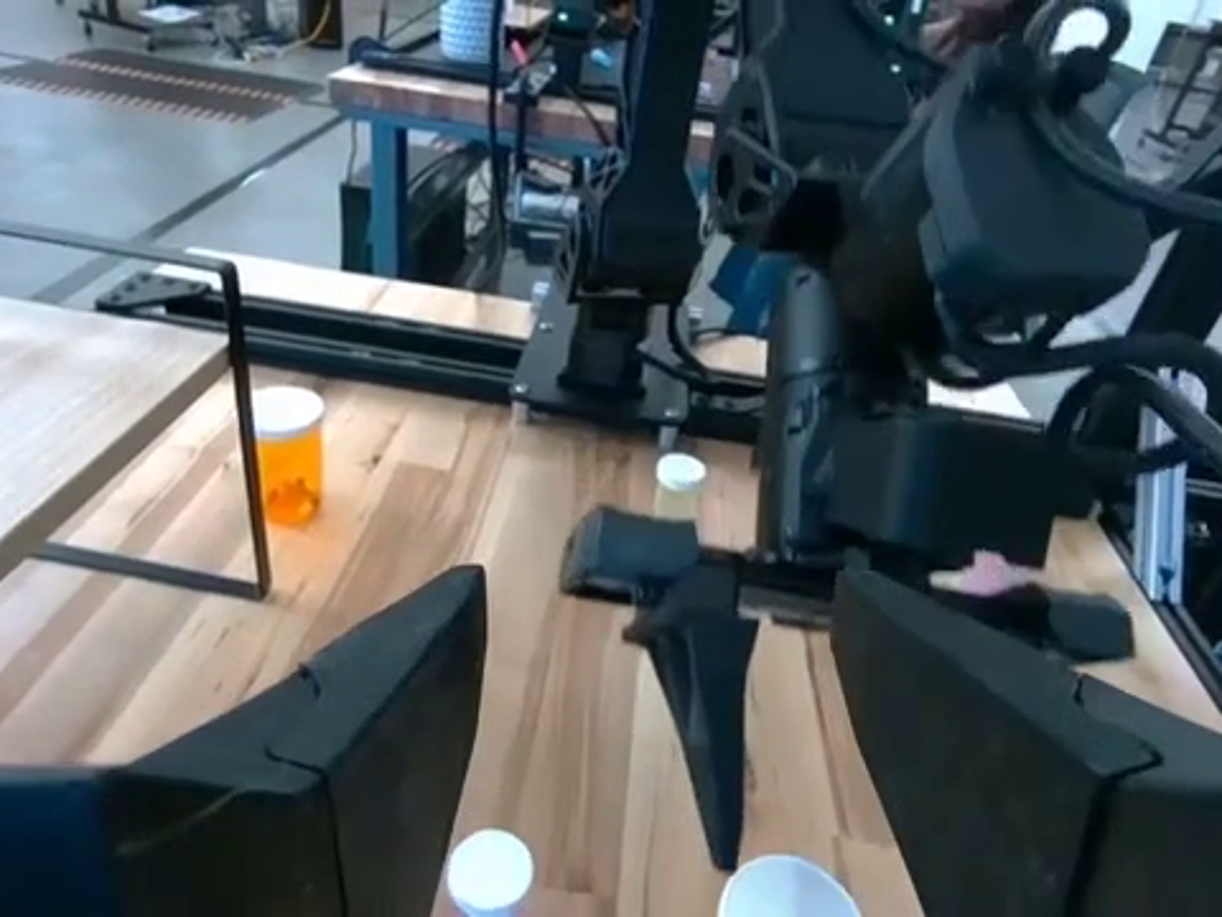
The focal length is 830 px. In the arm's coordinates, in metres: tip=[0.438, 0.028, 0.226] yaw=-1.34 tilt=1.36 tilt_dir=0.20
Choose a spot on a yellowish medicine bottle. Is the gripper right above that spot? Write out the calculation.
Yellowish medicine bottle: at (286, 406)
Spot straight below the gripper: below the image
Offset right in the image ≈ -0.165 m
Offset up in the image ≈ 0.313 m
Image right, in the arm's axes = (cos(yaw), sin(yaw)) = (cos(-1.34), sin(-1.34)) = (0.229, -0.973)
Image up, in the arm's axes = (-sin(yaw), cos(yaw)) = (0.973, 0.229)
Move = offset right * image right + offset up * image up = -0.165 * (0.229, -0.973) + 0.313 * (0.973, 0.229) = (0.267, 0.232) m
Goal = tip + move = (0.438, 0.028) + (0.267, 0.232) = (0.705, 0.260) m
Distance to move = sqrt(0.267^2 + 0.232^2) = 0.354 m
Lined up (within 0.02 m)? 0.354 >= 0.02, so no
